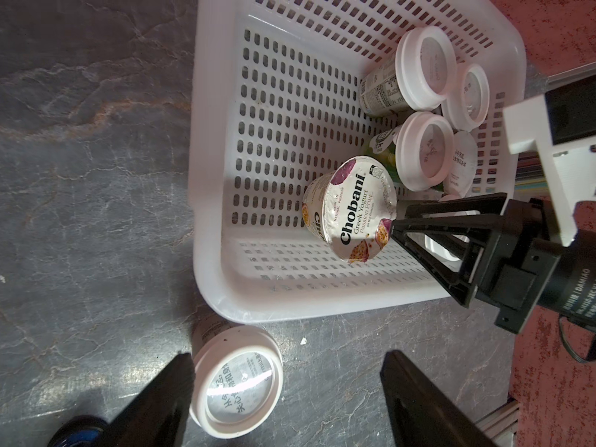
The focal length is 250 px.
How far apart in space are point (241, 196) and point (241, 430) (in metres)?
0.174

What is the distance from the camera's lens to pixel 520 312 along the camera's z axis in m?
0.172

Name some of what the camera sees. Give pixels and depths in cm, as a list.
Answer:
- small cup (239, 383): 18.7 cm
- bench (50, 193): 17.3 cm

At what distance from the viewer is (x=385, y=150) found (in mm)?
264

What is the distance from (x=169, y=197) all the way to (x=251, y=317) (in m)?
0.129

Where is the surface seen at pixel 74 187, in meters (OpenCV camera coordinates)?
(-0.166, -0.025, 0.179)

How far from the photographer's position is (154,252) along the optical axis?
0.689ft

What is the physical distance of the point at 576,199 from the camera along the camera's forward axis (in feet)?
0.556

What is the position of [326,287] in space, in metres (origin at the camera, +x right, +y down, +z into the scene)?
(0.020, 0.044, 0.187)

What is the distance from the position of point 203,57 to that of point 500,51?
13.36 inches

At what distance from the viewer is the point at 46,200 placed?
0.563ft

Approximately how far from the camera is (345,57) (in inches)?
11.13

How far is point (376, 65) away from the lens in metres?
0.297

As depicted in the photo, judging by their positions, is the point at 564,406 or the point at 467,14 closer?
the point at 467,14

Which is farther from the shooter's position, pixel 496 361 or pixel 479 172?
pixel 496 361

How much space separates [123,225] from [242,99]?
0.476ft

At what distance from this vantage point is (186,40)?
20.9 centimetres

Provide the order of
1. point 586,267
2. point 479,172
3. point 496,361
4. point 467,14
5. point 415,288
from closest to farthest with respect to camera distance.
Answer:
1. point 586,267
2. point 415,288
3. point 467,14
4. point 479,172
5. point 496,361
